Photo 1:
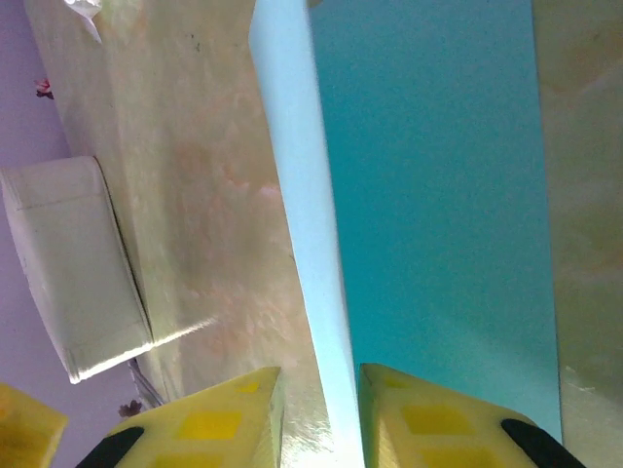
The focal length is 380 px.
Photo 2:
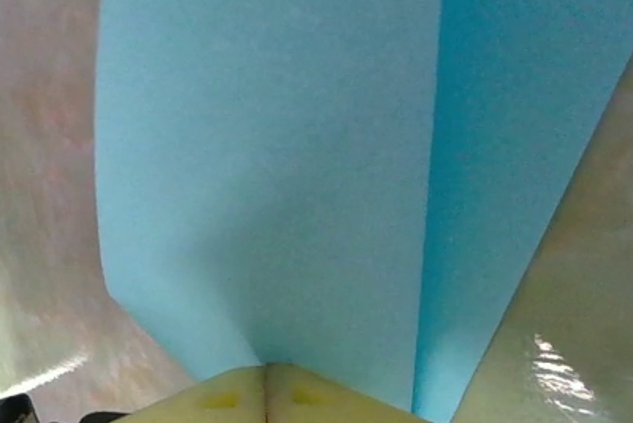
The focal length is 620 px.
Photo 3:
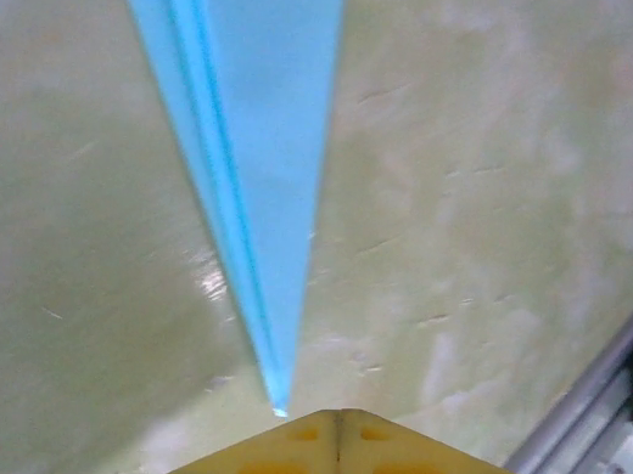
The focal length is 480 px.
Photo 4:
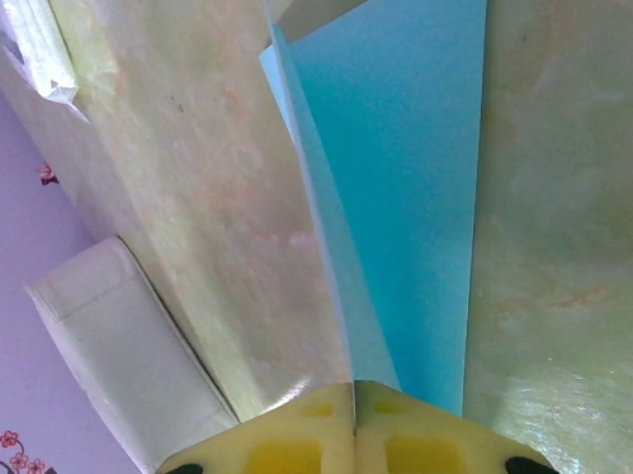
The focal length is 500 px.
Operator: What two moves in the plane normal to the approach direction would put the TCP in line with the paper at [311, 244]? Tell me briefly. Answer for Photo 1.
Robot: That's 0.3 centimeters left and 0.4 centimeters up.
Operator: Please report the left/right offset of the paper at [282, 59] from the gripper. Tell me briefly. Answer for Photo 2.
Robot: For the paper at [282, 59]: 0.3 centimeters right.
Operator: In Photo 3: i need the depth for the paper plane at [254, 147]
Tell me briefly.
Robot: Maybe 10.2 centimeters.
